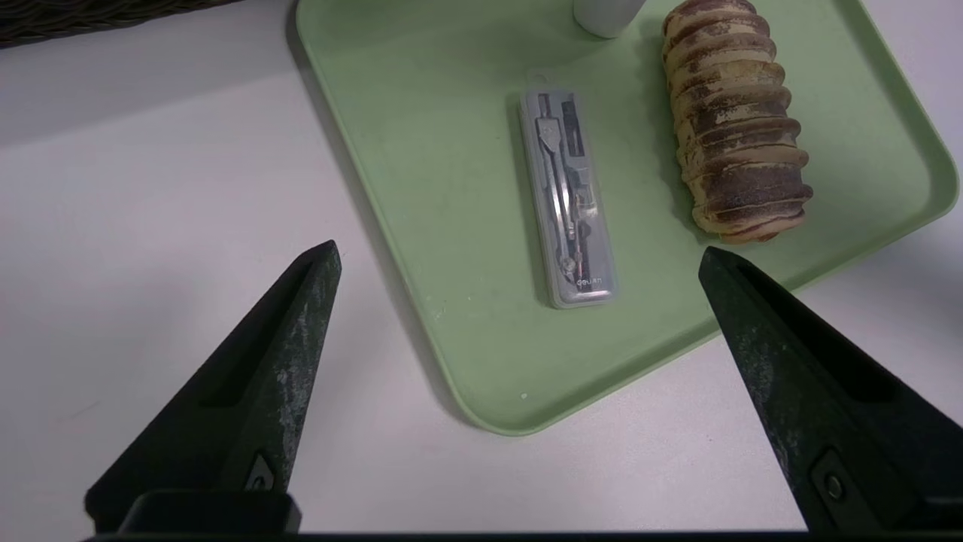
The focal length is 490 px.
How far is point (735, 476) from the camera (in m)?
0.263
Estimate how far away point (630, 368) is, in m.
0.259
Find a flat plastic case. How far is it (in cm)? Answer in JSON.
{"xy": [567, 196], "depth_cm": 26.0}
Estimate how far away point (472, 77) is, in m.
0.277
